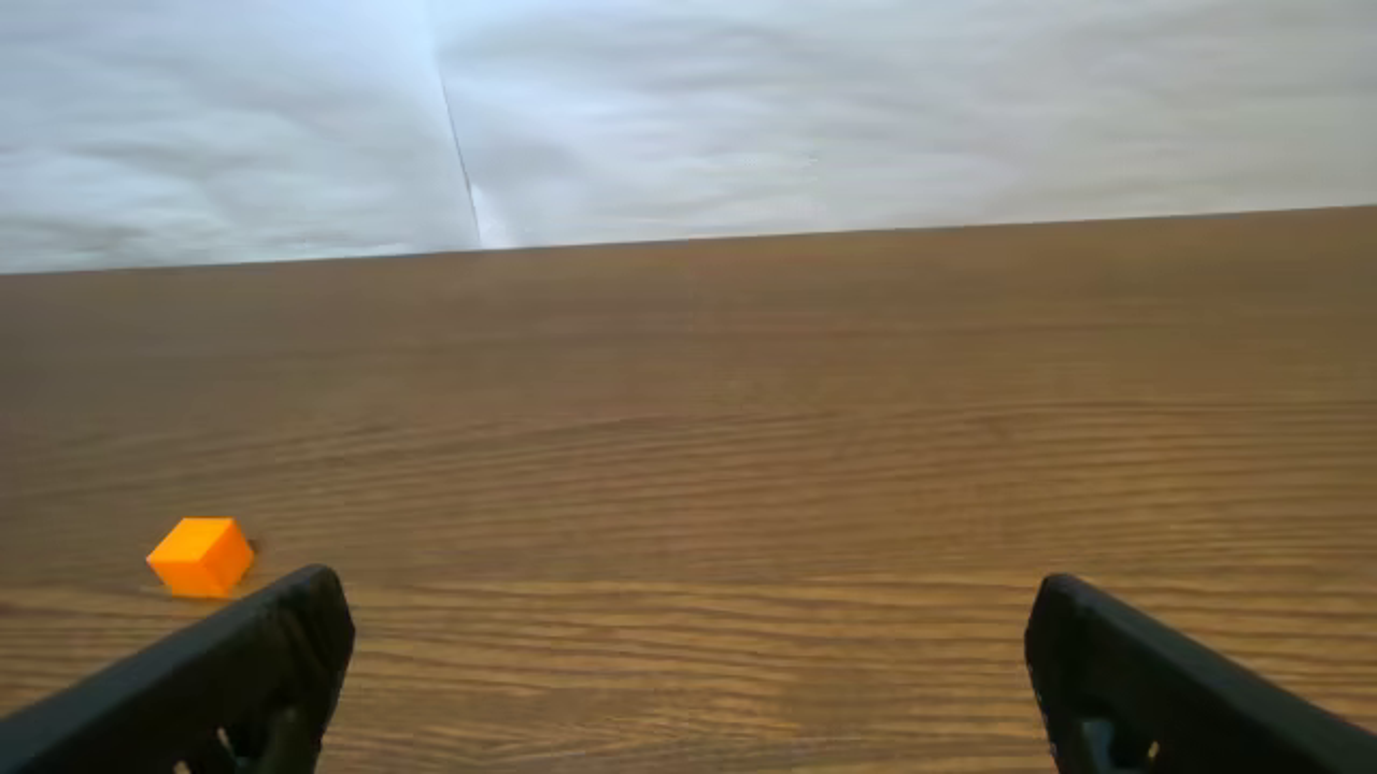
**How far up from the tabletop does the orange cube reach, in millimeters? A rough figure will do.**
I'd say 24 mm.

